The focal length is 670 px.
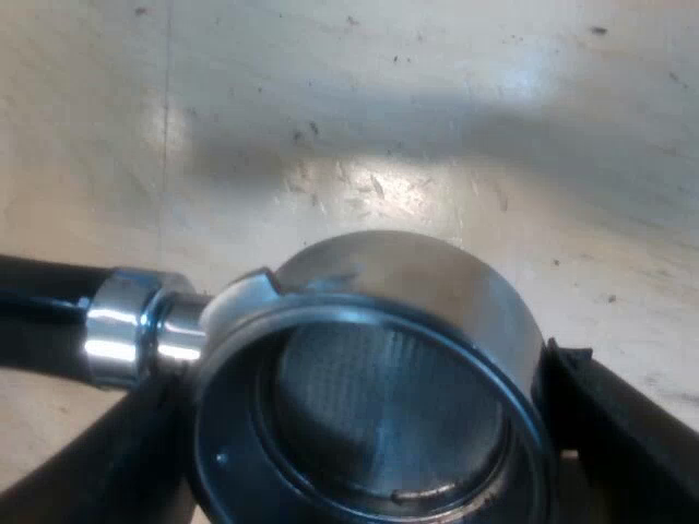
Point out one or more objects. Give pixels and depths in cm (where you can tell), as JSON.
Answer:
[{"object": "round metal basket", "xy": [382, 425], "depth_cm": 12.7}, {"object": "holder", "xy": [437, 295]}, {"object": "chrome collar", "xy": [120, 328], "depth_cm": 13.0}]

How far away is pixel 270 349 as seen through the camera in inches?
4.83

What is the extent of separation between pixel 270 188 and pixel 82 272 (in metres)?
0.11

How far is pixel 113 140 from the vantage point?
0.27 metres

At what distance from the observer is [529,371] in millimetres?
102

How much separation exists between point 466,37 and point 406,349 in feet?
0.41

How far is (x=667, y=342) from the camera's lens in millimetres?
219

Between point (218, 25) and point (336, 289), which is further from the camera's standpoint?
point (218, 25)

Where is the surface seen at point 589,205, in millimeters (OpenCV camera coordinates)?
(73, -22, 213)

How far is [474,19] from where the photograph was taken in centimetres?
20.6

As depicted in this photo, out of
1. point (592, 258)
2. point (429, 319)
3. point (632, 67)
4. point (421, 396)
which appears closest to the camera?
point (429, 319)

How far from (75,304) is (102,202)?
15.5 centimetres

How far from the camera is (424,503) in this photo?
0.412 feet

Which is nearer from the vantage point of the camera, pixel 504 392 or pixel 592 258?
pixel 504 392

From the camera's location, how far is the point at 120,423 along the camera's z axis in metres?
0.09

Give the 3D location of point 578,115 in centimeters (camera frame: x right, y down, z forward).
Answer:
(6.7, -4.8, 20.5)

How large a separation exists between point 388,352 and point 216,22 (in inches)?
6.36

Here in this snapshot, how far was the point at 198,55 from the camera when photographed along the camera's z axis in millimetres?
241
